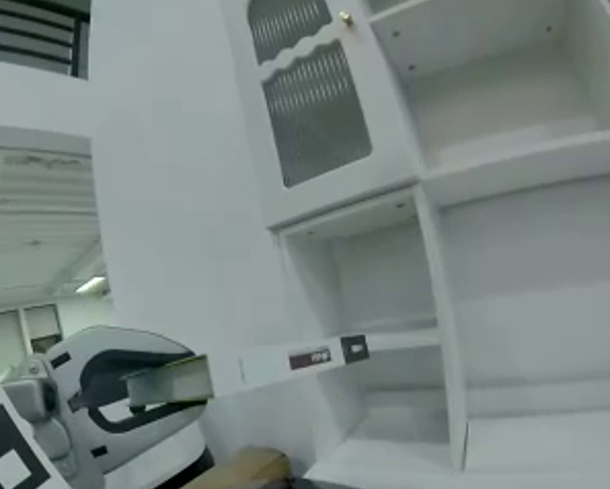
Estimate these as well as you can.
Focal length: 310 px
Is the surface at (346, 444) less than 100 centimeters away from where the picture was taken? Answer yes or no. yes
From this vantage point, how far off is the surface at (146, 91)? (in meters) around 1.33 meters
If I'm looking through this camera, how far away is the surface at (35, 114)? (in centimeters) around 145 centimeters
